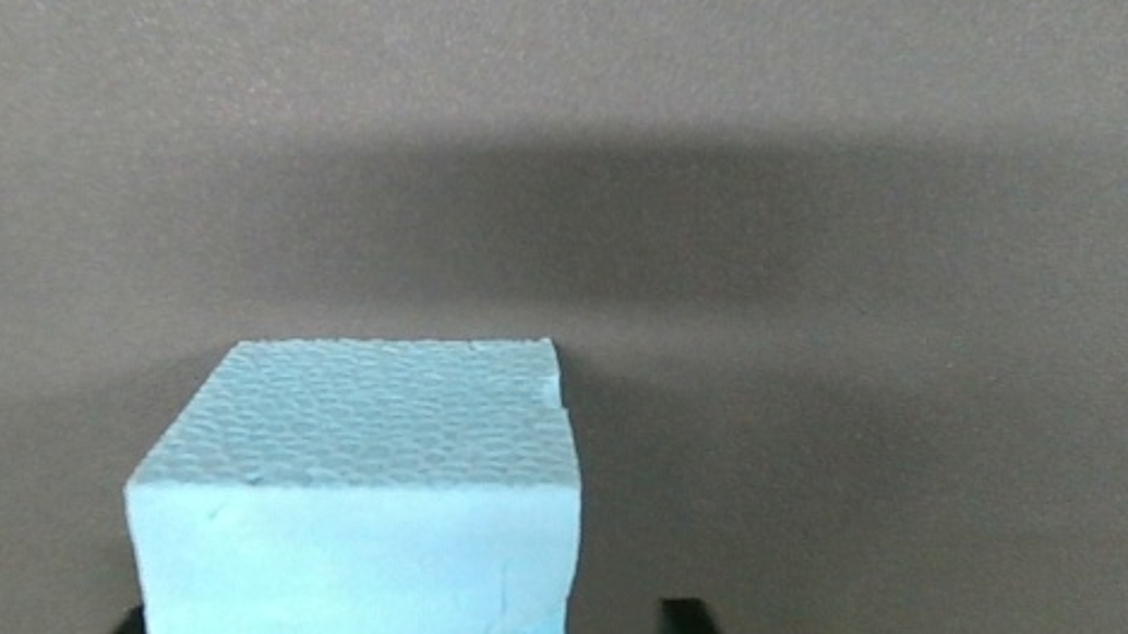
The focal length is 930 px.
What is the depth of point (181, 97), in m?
0.156
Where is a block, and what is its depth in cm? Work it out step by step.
Position in the image: (356, 515)
Opposite edges: (147, 608), (565, 608)
Size in the image = 565 - 147 = 418 px
Physical size: about 5.2 cm
Distance = focal length * physical size / size in the image = 930 * 5.2 / 418 = 11.6 cm
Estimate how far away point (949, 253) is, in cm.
16.2
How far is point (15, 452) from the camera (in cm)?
17.5
